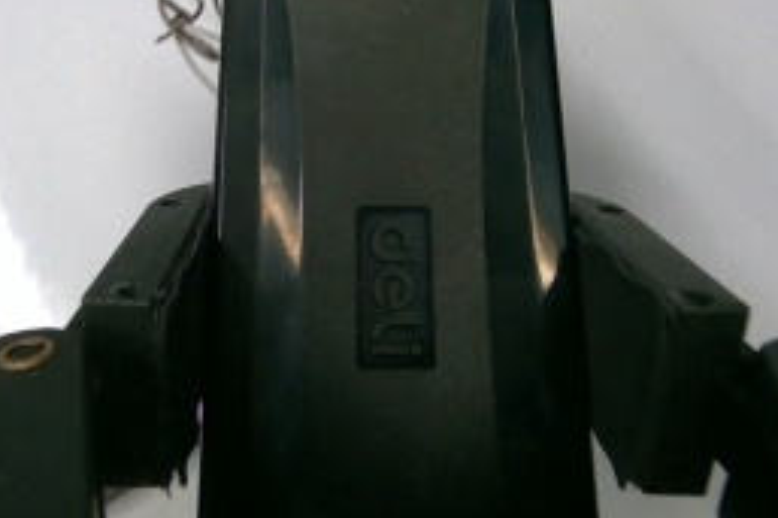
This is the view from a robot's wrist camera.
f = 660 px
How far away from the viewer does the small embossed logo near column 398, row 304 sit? 74 millimetres
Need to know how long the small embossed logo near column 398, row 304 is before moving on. 18 millimetres
